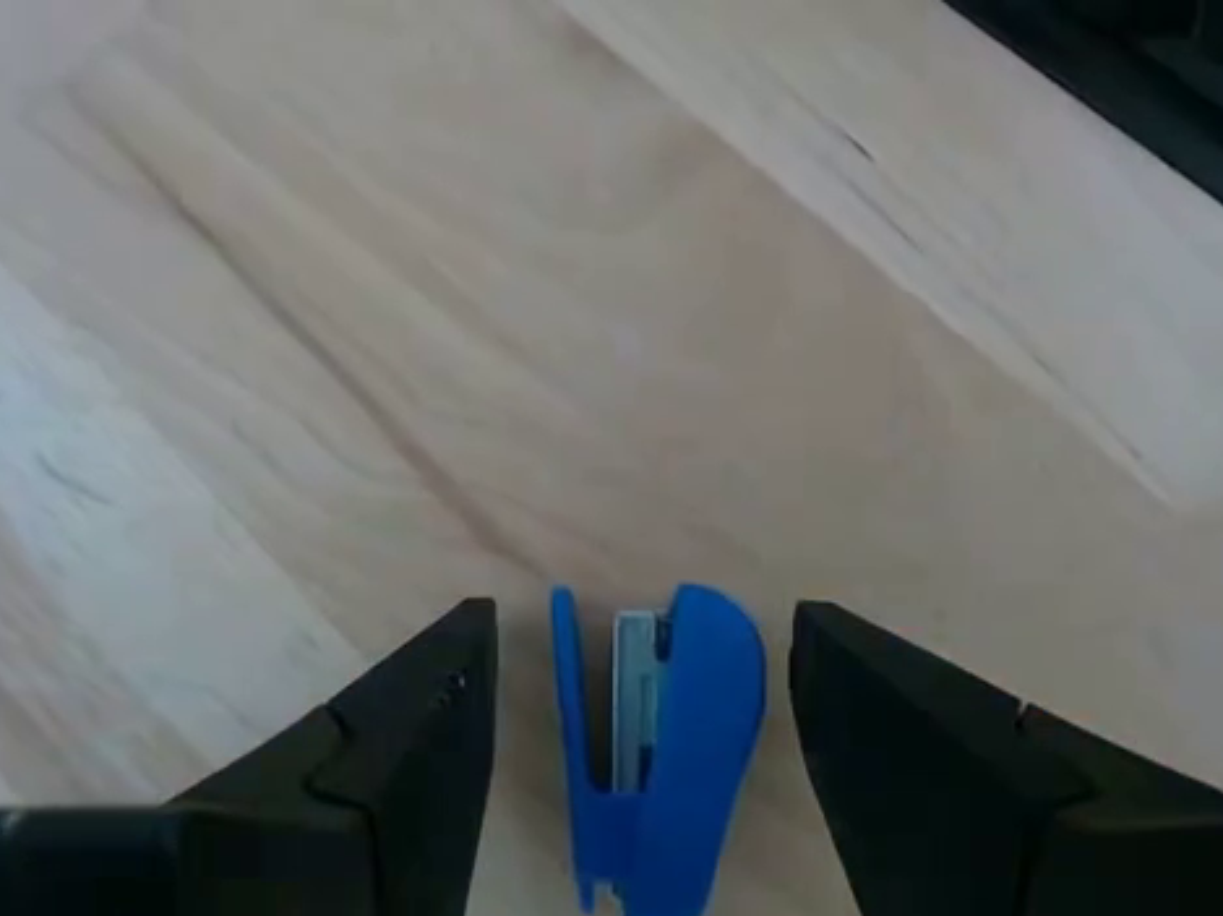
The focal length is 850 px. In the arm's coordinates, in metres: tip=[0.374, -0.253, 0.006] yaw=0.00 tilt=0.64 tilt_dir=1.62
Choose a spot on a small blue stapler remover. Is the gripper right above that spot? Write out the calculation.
Small blue stapler remover: at (645, 745)
Going straight down, the gripper lands at: (638, 626)
Gap right in the picture ~ 0.000 m
Gap up in the picture ~ -0.014 m
Picture right, in the arm's axes = (cos(yaw), sin(yaw)) = (cos(0.00), sin(0.00)) = (1.000, 0.000)
Picture up, in the arm's axes = (-sin(yaw), cos(yaw)) = (0.000, 1.000)
Move = gap right * picture right + gap up * picture up = 0.000 * (1.000, 0.000) + (-0.014) * (0.000, 1.000) = (0.000, -0.014) m
Goal = tip + move = (0.374, -0.253) + (0.000, -0.014) = (0.374, -0.267) m
Length of the move = sqrt(0.000**2 + (-0.014)**2) = 0.014 m
Lined up (within 0.02 m)? 0.014 < 0.02, so yes
